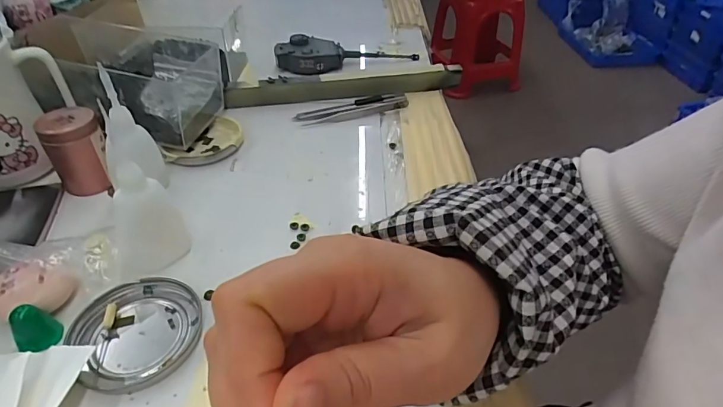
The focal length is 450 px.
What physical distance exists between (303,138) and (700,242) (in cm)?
35.1

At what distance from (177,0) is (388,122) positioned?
63.5 cm

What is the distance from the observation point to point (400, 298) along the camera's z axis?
147 millimetres

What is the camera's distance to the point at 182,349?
0.279 metres

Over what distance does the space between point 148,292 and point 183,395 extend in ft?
0.288

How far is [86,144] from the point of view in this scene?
373 mm

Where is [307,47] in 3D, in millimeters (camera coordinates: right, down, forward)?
(-69, -199, 578)

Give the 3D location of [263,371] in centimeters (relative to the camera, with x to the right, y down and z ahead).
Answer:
(-2.6, 4.5, 12.2)

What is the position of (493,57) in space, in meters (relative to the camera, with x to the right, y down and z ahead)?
(0.642, -0.708, 2.203)

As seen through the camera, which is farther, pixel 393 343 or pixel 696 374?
pixel 696 374

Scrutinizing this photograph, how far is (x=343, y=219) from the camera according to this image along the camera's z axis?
14.83 inches

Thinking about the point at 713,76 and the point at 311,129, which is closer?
the point at 311,129

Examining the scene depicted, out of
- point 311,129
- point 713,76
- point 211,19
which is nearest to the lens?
point 311,129

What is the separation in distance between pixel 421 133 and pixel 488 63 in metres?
1.924

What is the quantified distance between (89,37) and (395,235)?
0.495 m

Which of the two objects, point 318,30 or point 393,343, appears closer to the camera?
point 393,343

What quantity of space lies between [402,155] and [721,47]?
7.565ft

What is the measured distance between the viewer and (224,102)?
497 mm

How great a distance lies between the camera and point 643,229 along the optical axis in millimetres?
278

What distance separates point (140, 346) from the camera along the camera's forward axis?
0.931ft

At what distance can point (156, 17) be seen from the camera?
0.893 metres

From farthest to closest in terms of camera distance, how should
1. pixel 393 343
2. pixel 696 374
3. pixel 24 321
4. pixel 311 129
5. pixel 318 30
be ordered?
pixel 318 30 > pixel 311 129 > pixel 24 321 > pixel 696 374 > pixel 393 343

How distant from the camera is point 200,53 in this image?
46.3 cm
